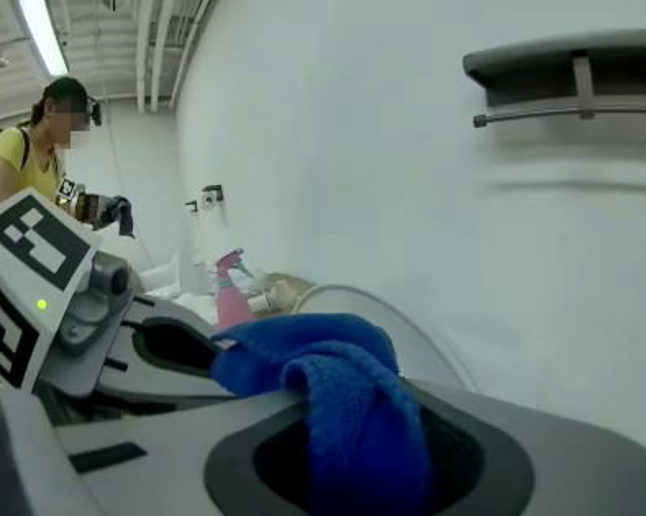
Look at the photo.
<question>Need depth of the cloth located at [348, 416] from the camera.
(A) 43 mm
(B) 74 mm
(C) 127 mm</question>
<answer>(B)</answer>
<question>Can you tell how far the spot at pixel [502, 92] is from the camera?
(A) 131 mm
(B) 272 mm
(C) 566 mm</question>
<answer>(B)</answer>
<question>What's the distance to the spot at pixel [300, 241] from the camera position?
(A) 151 mm
(B) 271 mm
(C) 486 mm
(D) 870 mm</question>
<answer>(D)</answer>
